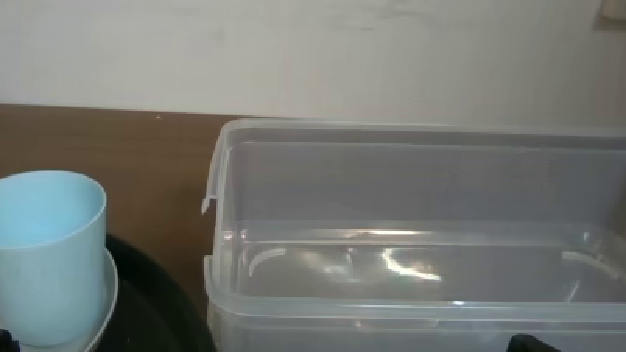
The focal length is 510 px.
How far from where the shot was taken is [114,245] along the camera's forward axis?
0.35m

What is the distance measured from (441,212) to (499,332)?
201 millimetres

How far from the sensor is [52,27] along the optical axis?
55.8cm

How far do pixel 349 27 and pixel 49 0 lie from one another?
34.3 cm

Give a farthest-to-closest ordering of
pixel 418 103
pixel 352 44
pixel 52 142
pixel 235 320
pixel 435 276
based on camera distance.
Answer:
1. pixel 418 103
2. pixel 352 44
3. pixel 52 142
4. pixel 435 276
5. pixel 235 320

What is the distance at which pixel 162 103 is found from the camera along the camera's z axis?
609 millimetres

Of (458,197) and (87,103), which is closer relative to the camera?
(458,197)

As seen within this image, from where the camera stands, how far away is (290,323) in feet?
0.65

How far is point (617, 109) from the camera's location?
2.100 feet

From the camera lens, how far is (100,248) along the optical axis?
0.869 feet

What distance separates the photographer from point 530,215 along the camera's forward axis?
41.9cm

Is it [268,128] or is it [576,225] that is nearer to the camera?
[268,128]

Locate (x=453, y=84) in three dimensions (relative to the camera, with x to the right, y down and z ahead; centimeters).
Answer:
(16.4, -10.7, 61.5)

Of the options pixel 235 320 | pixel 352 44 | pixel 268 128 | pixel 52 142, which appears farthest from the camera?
pixel 352 44

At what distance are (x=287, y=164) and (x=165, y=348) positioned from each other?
148 millimetres

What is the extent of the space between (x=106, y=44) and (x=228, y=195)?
0.37 m

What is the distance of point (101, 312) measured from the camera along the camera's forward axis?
0.918ft

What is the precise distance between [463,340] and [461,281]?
176 millimetres

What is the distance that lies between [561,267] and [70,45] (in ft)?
1.80

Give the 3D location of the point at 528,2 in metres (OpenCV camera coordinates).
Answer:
(0.231, -0.188, 0.571)

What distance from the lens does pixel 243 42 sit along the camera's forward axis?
57.8 cm

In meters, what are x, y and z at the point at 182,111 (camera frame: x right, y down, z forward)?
(-0.162, -0.080, 0.615)

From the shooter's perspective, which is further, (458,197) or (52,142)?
(52,142)
